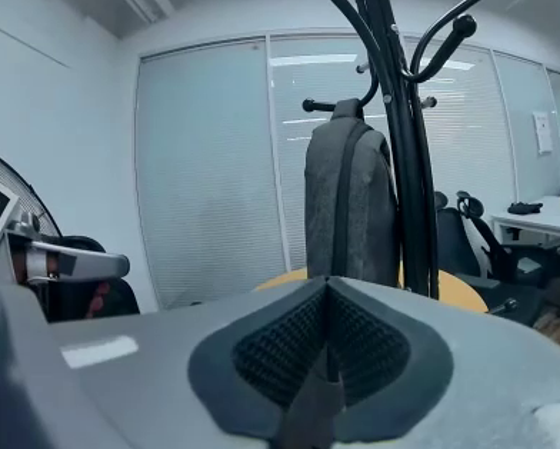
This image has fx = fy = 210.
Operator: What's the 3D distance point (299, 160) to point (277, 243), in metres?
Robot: 0.580
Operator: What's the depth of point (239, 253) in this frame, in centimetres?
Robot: 154.7
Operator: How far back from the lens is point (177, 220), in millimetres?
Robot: 1548
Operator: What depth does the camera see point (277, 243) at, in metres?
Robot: 1.508
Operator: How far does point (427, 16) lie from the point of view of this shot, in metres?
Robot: 1.007
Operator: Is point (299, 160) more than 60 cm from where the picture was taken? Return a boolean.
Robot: true
